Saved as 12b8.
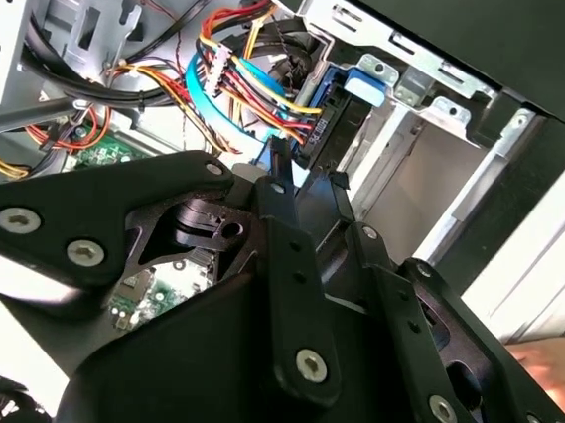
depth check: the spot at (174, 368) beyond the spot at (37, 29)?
no
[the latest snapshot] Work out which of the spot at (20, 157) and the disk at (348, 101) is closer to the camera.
the disk at (348, 101)
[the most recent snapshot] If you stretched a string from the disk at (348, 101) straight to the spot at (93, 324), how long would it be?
0.135 meters
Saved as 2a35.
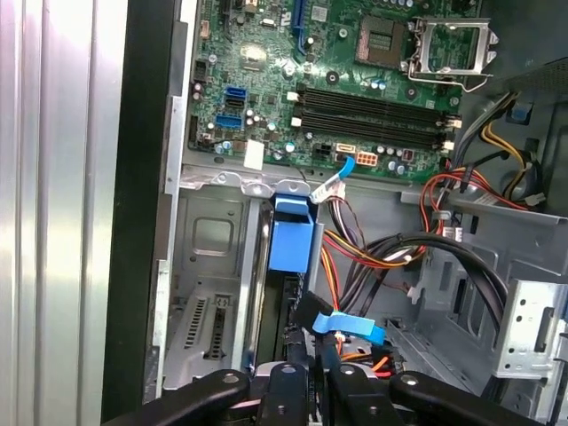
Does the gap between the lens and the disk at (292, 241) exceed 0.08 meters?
yes
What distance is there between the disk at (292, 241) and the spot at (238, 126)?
0.156 meters
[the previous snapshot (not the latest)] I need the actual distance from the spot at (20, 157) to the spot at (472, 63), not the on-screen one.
0.361 meters
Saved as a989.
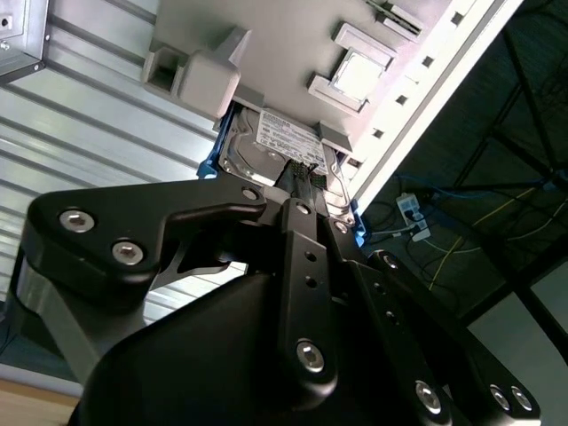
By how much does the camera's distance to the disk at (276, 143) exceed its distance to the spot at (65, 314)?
0.204 meters
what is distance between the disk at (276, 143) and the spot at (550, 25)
1.198 meters
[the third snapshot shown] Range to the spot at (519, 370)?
1.431 meters
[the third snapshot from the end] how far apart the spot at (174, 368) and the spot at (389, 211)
0.255 meters
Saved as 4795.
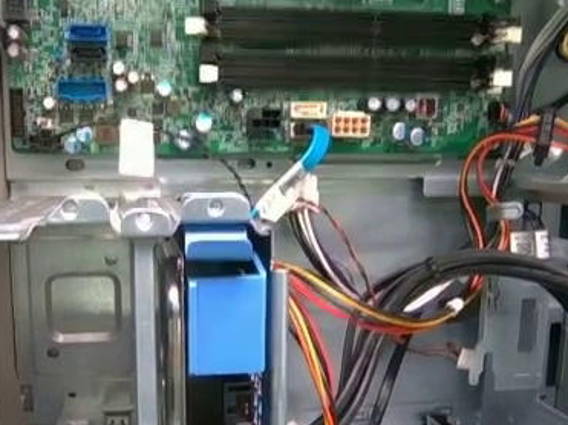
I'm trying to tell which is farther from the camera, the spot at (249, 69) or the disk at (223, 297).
the spot at (249, 69)
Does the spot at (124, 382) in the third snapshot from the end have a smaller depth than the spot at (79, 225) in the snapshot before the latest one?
no
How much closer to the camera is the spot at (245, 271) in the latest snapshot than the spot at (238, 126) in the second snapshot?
0.140 meters
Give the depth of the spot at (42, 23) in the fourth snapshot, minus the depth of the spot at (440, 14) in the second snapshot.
-0.044 meters
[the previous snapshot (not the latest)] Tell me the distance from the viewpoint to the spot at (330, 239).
0.121 meters
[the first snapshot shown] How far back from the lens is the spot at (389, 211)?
0.296 meters
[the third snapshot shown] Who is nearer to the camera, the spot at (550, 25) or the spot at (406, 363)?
the spot at (406, 363)
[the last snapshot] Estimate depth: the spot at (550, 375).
0.302 meters
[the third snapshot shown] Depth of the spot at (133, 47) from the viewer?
0.316 meters
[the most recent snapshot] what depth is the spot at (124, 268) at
0.302 meters
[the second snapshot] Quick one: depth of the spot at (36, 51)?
0.297 meters
